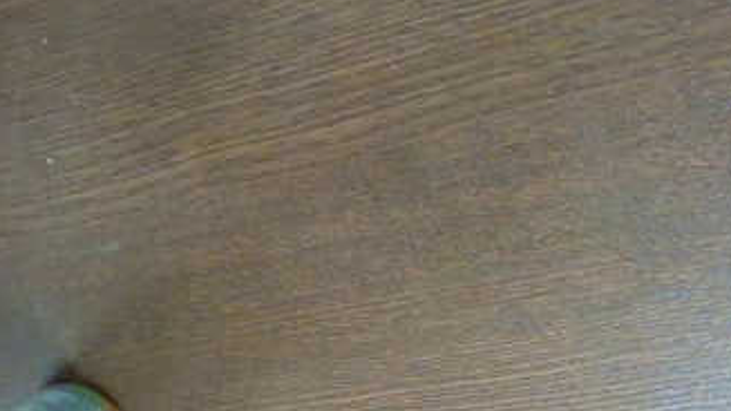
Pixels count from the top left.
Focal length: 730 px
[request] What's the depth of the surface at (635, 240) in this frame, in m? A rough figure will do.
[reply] The surface at (635, 240) sits about 0.28 metres away.
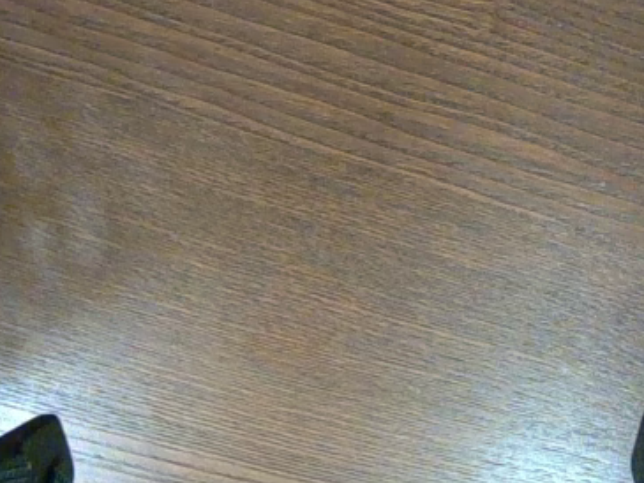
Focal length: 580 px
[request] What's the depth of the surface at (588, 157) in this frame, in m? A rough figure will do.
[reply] The surface at (588, 157) sits about 0.19 metres away.
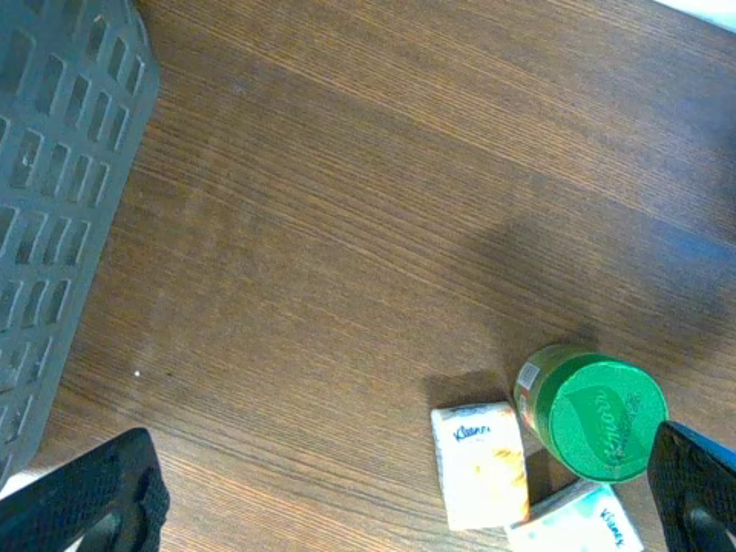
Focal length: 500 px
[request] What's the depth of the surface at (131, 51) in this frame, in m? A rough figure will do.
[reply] The surface at (131, 51) sits about 0.31 metres away.
